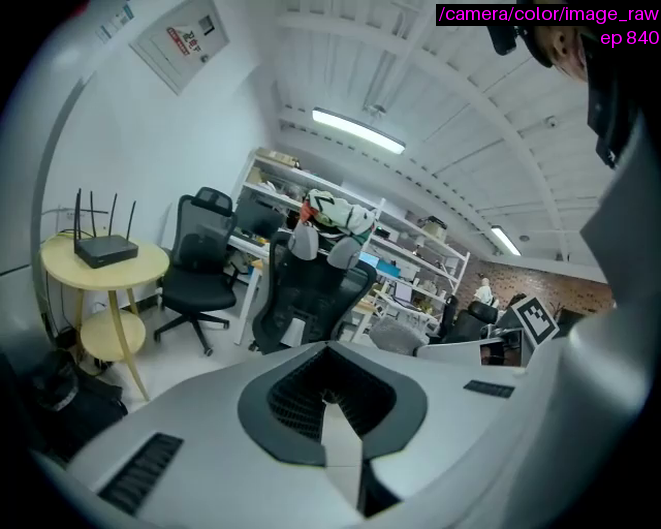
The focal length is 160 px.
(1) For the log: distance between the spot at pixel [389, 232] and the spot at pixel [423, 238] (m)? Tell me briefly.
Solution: About 0.61m apart.
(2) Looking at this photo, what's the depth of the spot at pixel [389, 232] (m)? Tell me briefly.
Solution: 2.70m.
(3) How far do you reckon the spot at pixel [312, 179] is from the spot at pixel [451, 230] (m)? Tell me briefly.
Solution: Estimated: 3.20m.
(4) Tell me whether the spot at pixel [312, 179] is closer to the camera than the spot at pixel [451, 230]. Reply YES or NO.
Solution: YES.
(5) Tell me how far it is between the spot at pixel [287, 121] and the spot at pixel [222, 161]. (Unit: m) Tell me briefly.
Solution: They're about 1.70m apart.
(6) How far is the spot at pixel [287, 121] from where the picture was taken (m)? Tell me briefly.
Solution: The depth is 2.25m.
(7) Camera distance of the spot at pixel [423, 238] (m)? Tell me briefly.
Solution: Roughly 2.41m from the viewpoint.
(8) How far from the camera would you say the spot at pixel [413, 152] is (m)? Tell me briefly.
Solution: 2.03m, roughly.
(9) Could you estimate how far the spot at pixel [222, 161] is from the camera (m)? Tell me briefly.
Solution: It's roughly 1.43m from the lens.
